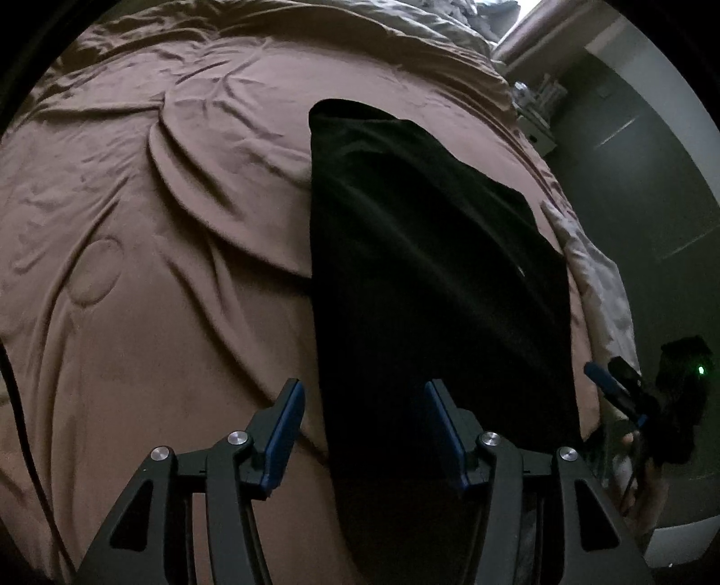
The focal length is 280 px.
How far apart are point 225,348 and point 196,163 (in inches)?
6.43

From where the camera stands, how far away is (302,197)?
213 millimetres

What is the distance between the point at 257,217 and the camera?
19.0 cm

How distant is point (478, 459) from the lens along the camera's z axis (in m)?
0.07

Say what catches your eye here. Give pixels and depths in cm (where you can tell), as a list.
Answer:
- black garment (428,269)
- brown bedspread (157,293): 14.3 cm

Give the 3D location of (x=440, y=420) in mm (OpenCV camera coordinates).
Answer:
(29, 39, 93)

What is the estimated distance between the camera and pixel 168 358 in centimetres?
13.5

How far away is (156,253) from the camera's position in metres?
0.15

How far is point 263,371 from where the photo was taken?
157 millimetres

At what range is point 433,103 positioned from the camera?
0.41m

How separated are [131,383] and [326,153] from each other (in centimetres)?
19.7

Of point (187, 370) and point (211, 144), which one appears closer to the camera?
point (187, 370)

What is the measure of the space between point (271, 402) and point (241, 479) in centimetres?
9.5

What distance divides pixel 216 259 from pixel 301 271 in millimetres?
60

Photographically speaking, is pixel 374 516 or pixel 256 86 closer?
pixel 374 516

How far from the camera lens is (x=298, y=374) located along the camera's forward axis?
0.17 m

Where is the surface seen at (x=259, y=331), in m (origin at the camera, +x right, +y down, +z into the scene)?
(-0.063, 0.012, 0.165)

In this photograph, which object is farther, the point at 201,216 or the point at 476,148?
the point at 476,148
